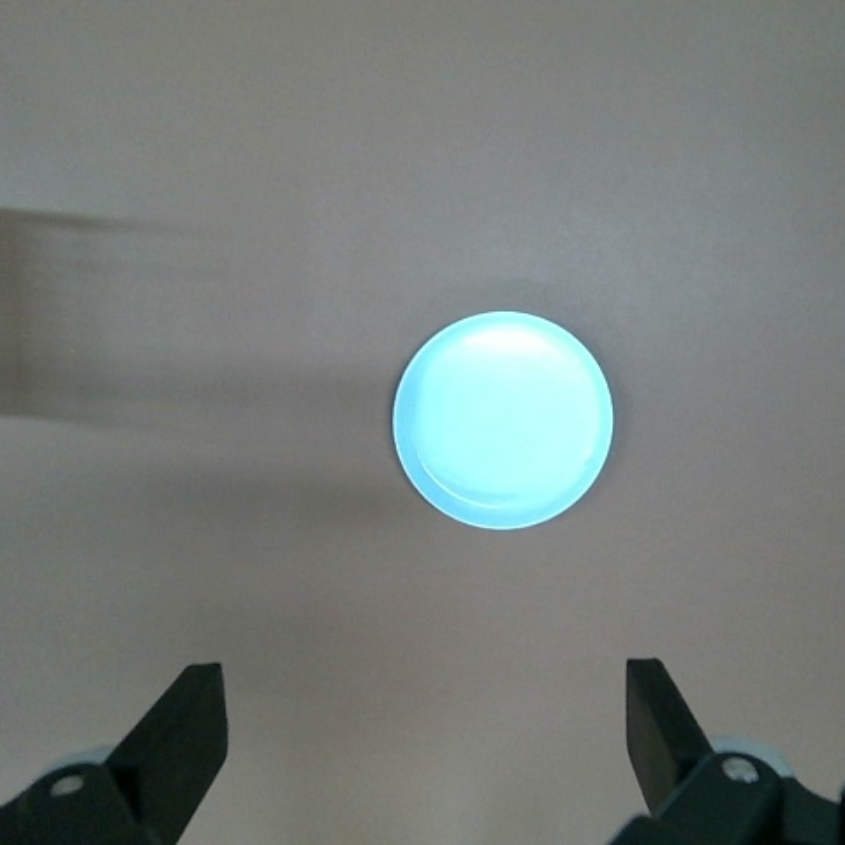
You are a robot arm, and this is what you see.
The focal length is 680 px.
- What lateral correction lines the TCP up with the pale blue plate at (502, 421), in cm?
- I'd say 4.2cm to the right.
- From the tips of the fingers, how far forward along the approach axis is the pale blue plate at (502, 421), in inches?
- Approximately 17.0in.
